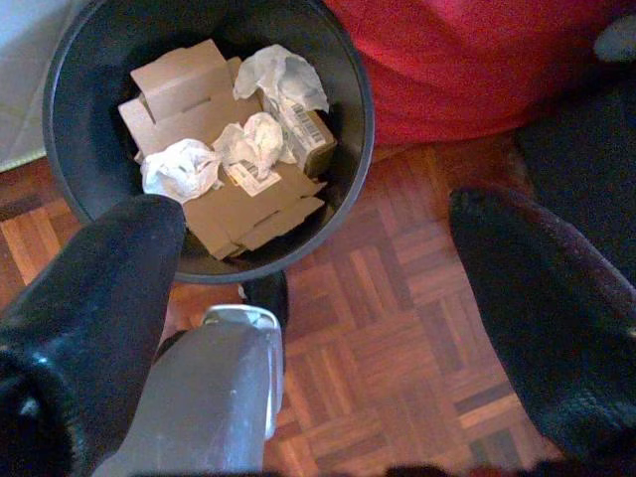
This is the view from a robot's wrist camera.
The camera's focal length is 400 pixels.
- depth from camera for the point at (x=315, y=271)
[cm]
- 65.3 centimetres.
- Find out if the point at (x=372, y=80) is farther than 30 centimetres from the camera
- Yes.
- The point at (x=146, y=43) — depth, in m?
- 0.402 metres.
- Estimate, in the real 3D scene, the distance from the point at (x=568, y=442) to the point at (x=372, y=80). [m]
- 0.405 metres.
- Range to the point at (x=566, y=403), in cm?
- 6.3 centimetres.
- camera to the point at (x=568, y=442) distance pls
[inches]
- 2.4 inches.
